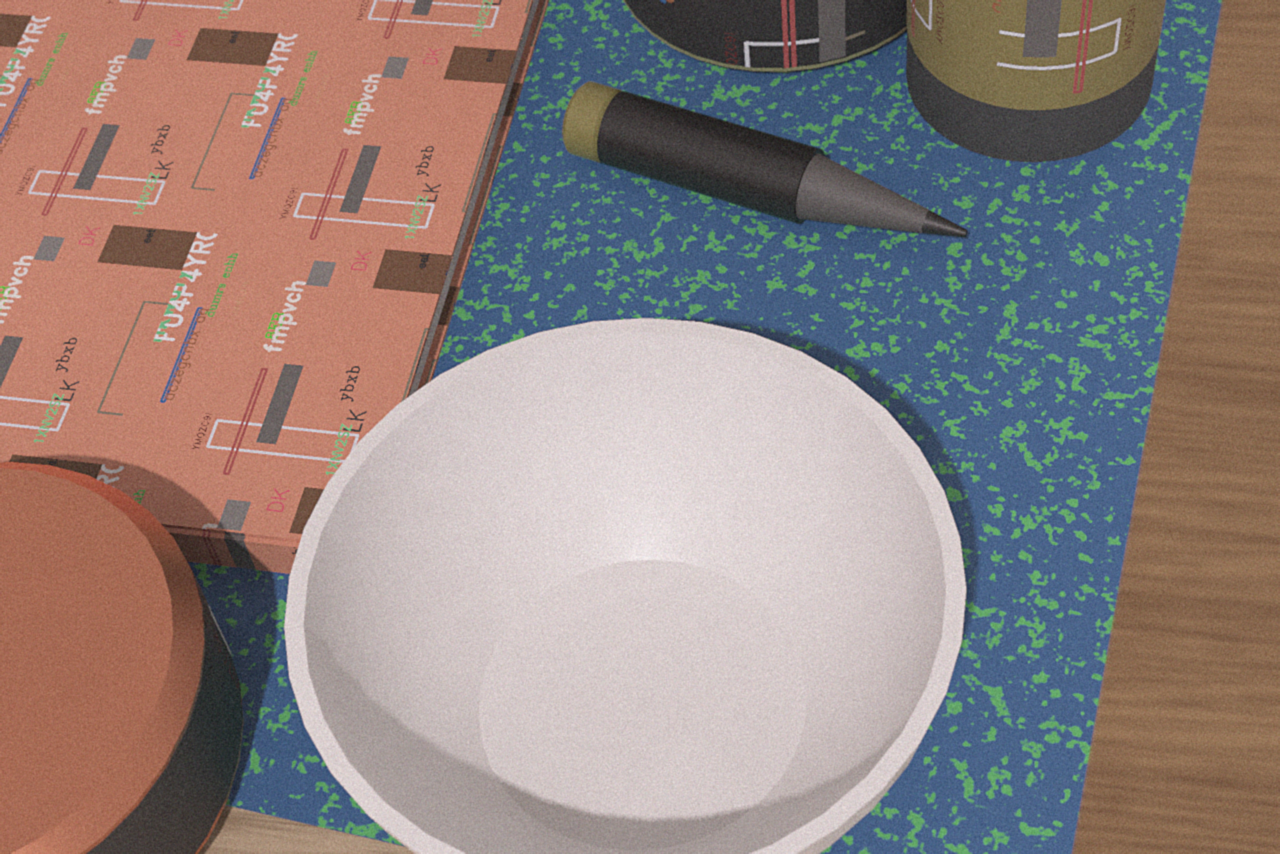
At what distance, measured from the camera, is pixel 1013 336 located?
0.40 m

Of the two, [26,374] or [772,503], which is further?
[26,374]

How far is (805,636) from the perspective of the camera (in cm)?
36.2

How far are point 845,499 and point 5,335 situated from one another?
17.0 cm

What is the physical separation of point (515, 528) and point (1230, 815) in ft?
2.47

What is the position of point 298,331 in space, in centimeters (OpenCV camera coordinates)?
(-6.6, -1.8, 40.6)

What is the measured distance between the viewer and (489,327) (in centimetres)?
41.6

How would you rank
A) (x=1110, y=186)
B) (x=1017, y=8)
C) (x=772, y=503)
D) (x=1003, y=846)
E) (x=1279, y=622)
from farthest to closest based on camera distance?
(x=1279, y=622)
(x=1110, y=186)
(x=1017, y=8)
(x=772, y=503)
(x=1003, y=846)

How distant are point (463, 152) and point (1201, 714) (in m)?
0.74

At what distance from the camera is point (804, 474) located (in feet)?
1.19

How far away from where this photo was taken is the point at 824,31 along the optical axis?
43.8 cm

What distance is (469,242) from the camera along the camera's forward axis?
429 mm

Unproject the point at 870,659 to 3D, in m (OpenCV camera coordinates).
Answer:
(0.038, 0.038, 0.348)

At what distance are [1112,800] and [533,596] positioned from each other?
0.73 meters

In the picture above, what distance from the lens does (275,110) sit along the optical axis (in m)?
0.44

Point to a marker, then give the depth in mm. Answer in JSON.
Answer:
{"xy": [733, 163], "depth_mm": 418}

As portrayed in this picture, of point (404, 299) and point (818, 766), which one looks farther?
point (404, 299)

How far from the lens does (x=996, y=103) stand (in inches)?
16.49
